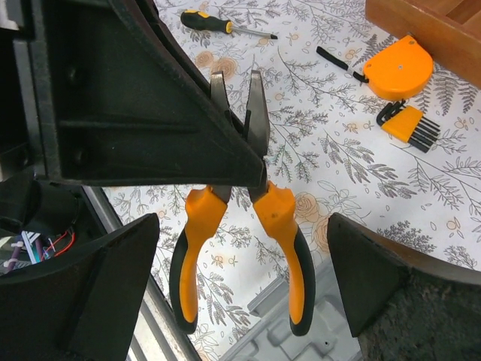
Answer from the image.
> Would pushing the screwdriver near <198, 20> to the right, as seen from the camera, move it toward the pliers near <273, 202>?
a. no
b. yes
b
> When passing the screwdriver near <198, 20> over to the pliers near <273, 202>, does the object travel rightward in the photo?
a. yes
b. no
a
